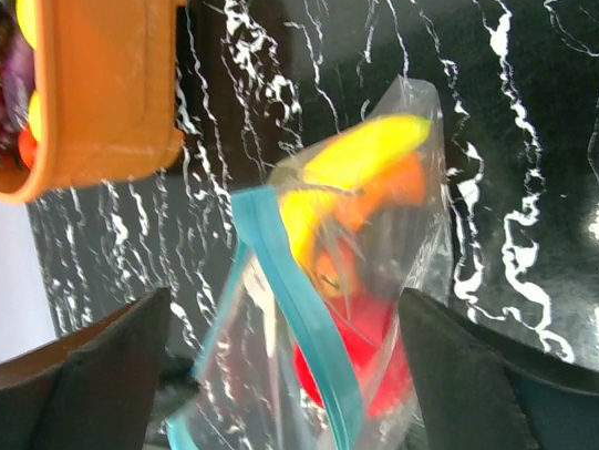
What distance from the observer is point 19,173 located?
1.624 feet

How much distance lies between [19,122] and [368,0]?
361 mm

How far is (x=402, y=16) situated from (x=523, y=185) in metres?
0.160

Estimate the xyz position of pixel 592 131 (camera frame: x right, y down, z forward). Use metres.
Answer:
(0.192, -0.061, 0.289)

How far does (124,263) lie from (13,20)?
30.0cm

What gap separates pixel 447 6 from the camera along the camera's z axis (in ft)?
1.074

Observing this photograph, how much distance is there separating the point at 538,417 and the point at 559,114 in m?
0.287

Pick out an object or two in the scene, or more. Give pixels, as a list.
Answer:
- yellow fruit [367, 149]
- zipper [301, 305]

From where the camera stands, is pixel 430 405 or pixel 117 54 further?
pixel 117 54

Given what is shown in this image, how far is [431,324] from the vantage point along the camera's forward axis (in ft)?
0.389

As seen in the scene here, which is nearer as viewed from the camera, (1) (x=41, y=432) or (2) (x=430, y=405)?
(1) (x=41, y=432)

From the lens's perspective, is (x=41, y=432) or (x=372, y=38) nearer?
(x=41, y=432)

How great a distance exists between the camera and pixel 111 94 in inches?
15.15

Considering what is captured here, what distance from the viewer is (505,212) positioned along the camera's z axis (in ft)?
1.057

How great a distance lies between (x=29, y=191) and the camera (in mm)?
360

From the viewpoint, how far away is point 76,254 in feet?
2.089

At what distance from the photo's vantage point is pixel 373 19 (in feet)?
1.175

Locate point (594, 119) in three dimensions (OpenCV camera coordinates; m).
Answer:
(0.192, -0.069, 0.288)
